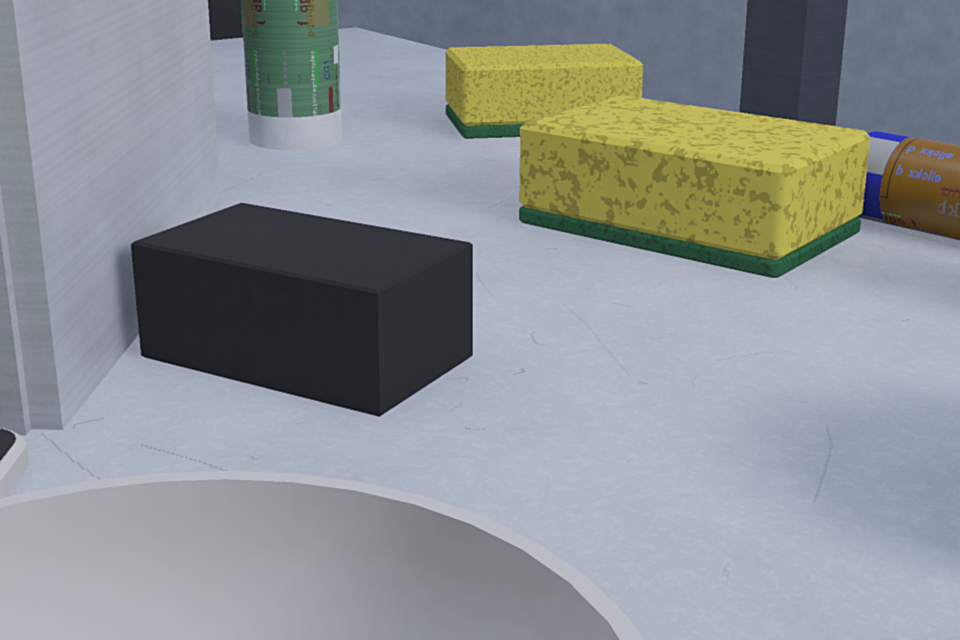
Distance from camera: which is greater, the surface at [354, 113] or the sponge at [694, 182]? the surface at [354, 113]
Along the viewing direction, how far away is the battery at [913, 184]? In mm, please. 475 mm
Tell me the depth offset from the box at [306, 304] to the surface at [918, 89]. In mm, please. 3012 mm
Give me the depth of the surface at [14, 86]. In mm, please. 300 mm
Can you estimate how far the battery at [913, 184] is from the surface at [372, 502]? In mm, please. 323 mm
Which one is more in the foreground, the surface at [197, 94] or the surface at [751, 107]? the surface at [197, 94]
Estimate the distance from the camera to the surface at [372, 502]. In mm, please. 213 mm
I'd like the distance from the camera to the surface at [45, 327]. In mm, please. 320 mm
